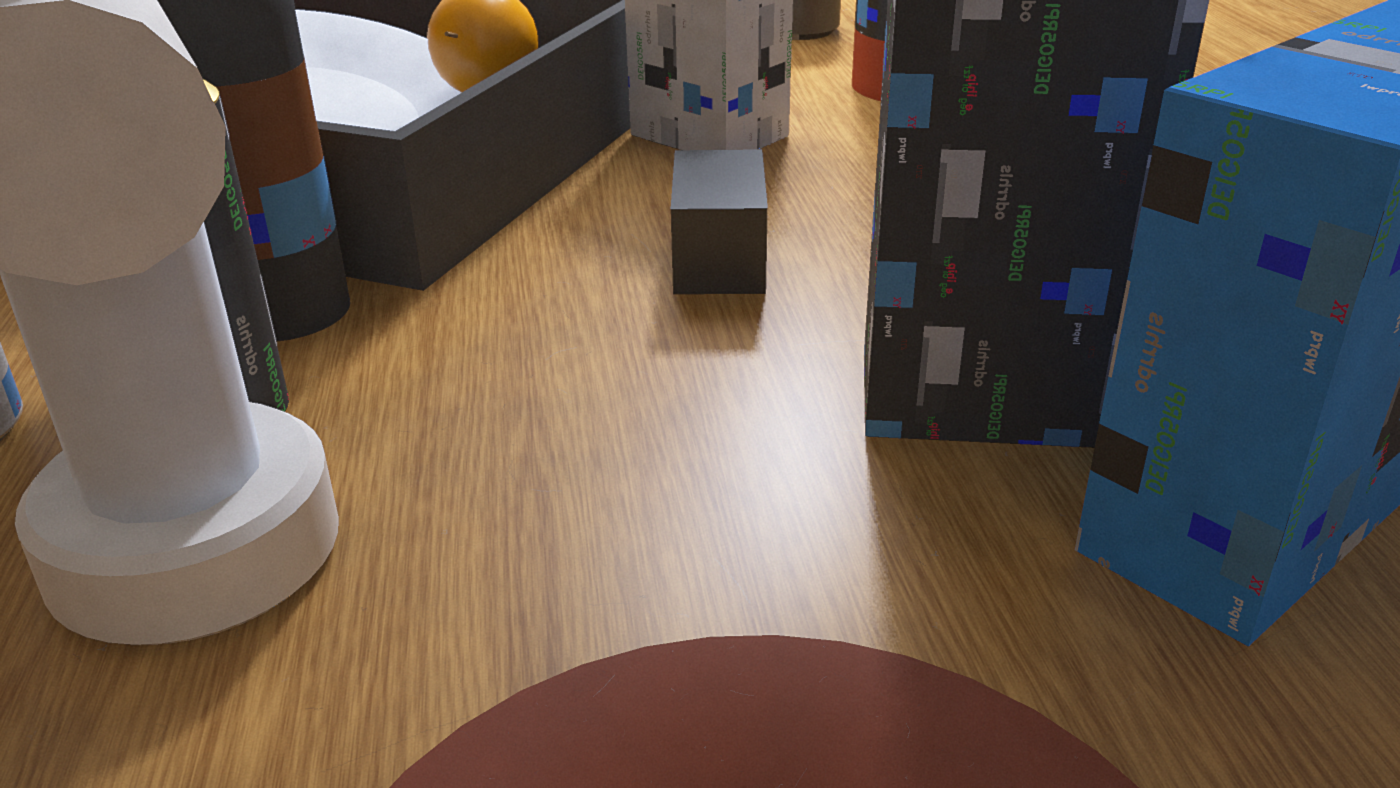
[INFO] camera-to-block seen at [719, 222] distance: 546 millimetres
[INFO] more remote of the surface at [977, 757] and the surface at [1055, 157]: The surface at [1055, 157]
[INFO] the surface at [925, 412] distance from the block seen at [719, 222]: 147 millimetres
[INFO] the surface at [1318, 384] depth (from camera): 315 millimetres
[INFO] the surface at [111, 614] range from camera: 359 millimetres
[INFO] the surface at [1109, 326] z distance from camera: 425 millimetres
